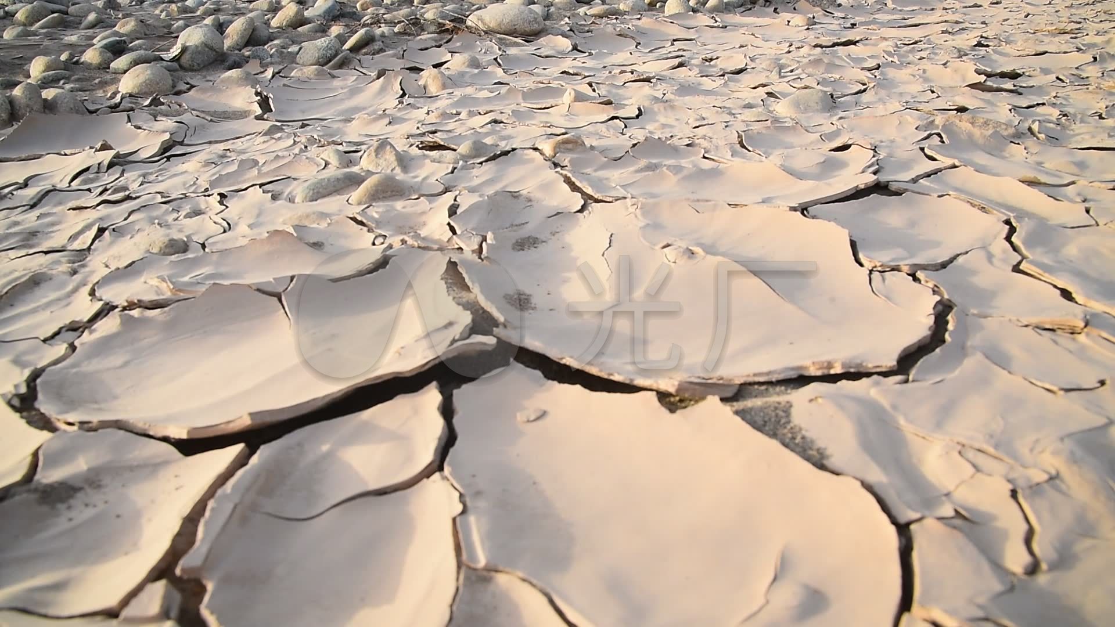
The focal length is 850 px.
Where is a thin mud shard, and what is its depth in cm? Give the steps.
Location: (690, 296)
Endpoints: (467, 278), (931, 318)
Size in pixels = sqrt((931 - 467)^2 + (318 - 278)^2) = 466 px
True size ≈ 28.0 cm
Distance from the camera = focal length * true size / size in pixels = 850 * 28.0 / 466 = 51.1 cm
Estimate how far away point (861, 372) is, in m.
0.440
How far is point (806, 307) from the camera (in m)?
0.497
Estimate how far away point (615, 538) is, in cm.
36.8
